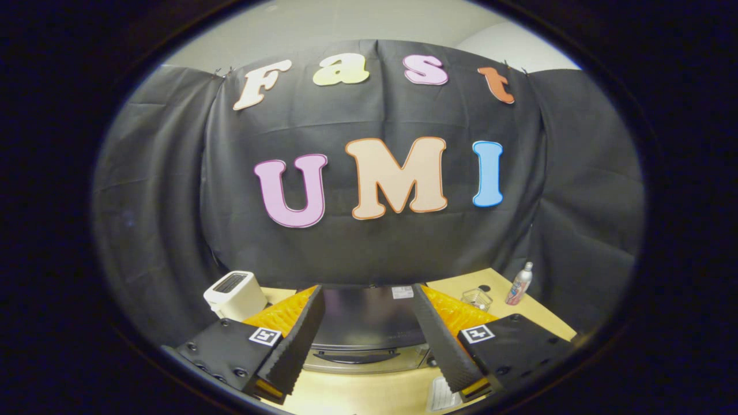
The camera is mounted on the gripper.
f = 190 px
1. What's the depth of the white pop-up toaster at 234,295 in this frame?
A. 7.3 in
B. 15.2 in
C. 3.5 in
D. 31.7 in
B
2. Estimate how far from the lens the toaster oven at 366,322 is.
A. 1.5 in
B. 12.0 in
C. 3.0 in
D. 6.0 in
B
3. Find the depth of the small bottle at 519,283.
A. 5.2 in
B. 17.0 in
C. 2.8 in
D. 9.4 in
B
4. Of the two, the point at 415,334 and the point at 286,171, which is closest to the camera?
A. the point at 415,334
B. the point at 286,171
A
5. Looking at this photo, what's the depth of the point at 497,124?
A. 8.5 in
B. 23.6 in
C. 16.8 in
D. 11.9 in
B
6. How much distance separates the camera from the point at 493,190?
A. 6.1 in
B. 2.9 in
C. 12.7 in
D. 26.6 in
D
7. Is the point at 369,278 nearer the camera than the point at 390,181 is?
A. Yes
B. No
B
